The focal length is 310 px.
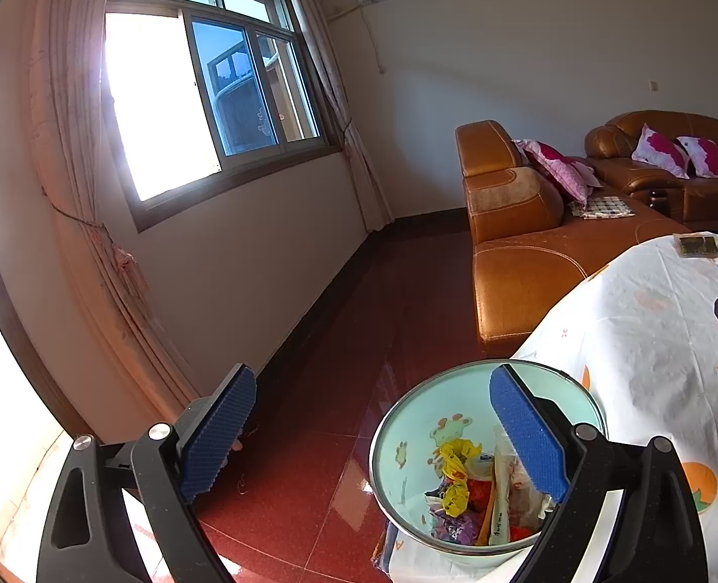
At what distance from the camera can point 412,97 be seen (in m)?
2.26

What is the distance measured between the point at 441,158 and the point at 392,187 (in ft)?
1.67

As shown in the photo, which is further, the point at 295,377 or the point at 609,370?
the point at 295,377

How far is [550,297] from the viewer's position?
0.79 meters

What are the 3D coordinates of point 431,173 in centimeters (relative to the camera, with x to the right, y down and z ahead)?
(62.3, -102.5, 254.4)

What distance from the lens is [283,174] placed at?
1.62 metres

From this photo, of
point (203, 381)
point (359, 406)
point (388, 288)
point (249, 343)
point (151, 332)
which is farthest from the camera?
point (388, 288)

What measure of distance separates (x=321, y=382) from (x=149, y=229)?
94.0cm

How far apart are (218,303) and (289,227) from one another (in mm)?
659

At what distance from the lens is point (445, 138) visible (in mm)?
2365

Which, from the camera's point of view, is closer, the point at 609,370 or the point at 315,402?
the point at 609,370

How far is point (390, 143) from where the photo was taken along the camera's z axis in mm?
2500

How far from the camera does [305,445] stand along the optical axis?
1.03 meters

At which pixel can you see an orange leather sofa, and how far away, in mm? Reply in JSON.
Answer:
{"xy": [519, 254], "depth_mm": 966}

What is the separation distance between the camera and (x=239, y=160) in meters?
1.38

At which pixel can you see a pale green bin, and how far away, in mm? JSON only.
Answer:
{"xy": [407, 437], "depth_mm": 328}

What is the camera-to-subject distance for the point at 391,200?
2.74 meters

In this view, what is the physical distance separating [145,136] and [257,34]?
1281 millimetres

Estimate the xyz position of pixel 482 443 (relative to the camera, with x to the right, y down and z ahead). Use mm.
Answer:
(170, 214, 377)
